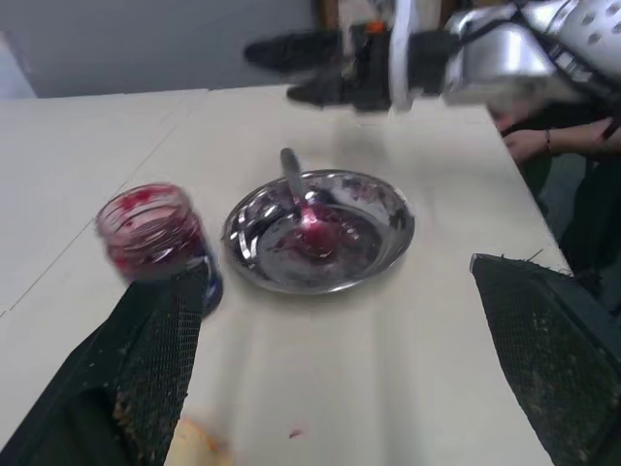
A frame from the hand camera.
Q: i need the depth for the jam at (320,233)
(Unit: mm)
A: 301 mm
Q: i need the depth for the spot at pixel (351,133)
(Unit: mm)
A: 444 mm
Q: i need the depth for the spot at pixel (511,368)
(Unit: mm)
A: 84 mm
Q: i need the depth for the spot at pixel (228,398)
(Unit: mm)
A: 210 mm
Q: i need the depth for the spot at pixel (412,268)
(Unit: mm)
A: 270 mm
Q: i need the depth for the spot at pixel (6,283)
(Unit: mm)
A: 305 mm
Q: Measure how far the jam at (320,233) and the spot at pixel (6,283) are from each other. (Unit: mm)
A: 256 mm
Q: Less than 40 mm between the lens and the spot at pixel (135,388)?
A: no
